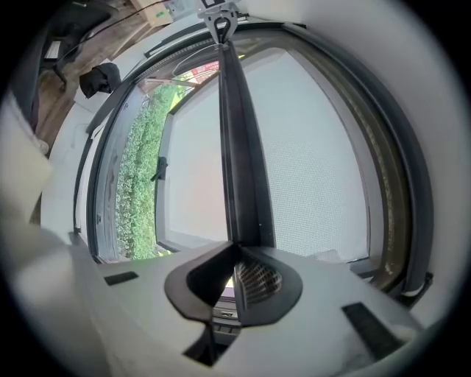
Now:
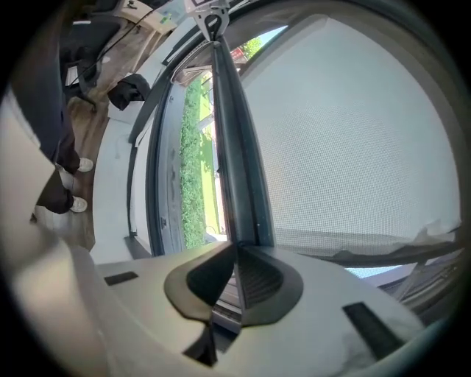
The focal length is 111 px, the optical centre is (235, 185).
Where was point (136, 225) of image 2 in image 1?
[80, 221]
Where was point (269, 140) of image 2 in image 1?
[195, 159]
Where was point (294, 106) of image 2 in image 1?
[217, 133]
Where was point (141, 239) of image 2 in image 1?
[84, 236]
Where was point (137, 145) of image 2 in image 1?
[93, 137]
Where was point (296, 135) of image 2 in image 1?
[211, 159]
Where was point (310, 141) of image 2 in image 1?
[219, 165]
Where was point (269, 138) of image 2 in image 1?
[195, 157]
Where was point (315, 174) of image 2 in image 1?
[217, 193]
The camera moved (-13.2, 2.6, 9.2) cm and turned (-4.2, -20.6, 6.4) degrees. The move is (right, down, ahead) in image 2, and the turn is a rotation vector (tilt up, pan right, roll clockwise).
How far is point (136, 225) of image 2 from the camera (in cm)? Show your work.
Same point in image 1: (80, 221)
Lens distortion: too large to triangulate
Estimated depth: about 69.7 cm
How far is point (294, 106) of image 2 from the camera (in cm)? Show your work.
Same point in image 1: (217, 133)
Lens distortion: too large to triangulate
Estimated depth: about 27.3 cm
